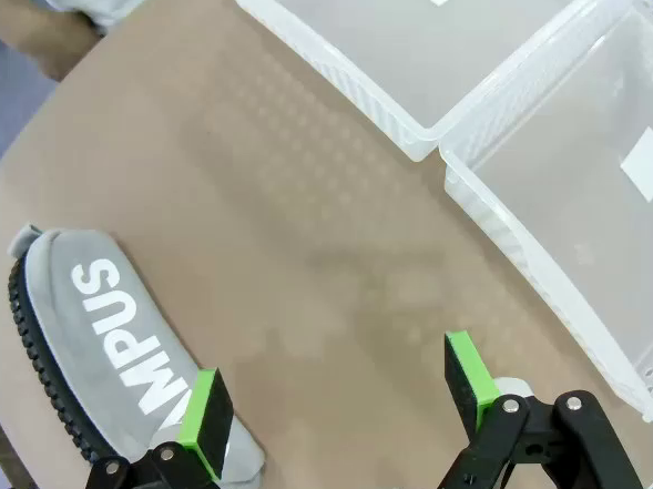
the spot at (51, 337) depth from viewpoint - 16 cm
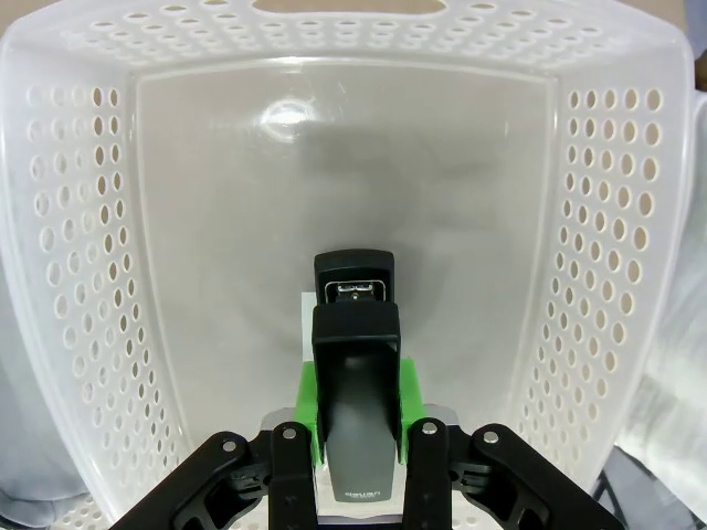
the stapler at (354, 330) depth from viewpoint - 12 cm
